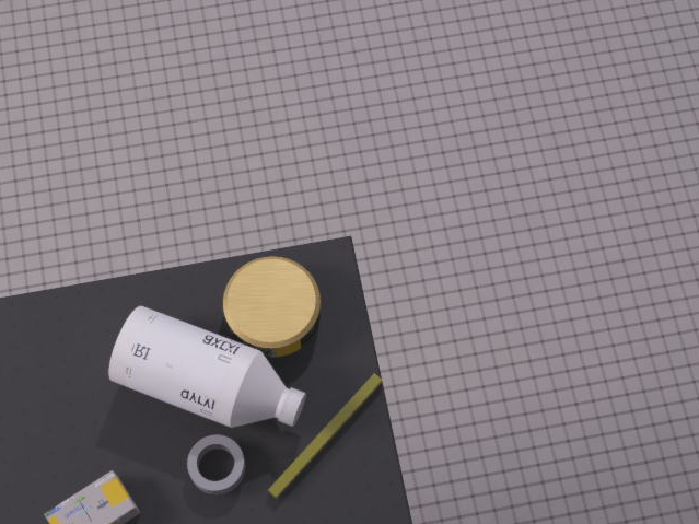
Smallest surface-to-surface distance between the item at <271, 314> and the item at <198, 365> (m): 0.005
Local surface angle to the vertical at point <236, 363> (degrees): 73
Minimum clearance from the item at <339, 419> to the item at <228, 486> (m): 0.025
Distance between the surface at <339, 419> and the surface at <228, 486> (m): 0.111
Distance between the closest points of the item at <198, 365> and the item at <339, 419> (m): 0.023
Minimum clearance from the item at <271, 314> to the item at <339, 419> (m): 0.064
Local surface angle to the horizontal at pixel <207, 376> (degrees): 16
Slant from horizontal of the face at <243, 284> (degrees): 0
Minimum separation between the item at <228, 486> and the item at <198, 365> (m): 0.009
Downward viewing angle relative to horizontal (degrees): 69
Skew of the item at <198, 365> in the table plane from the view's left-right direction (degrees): 21
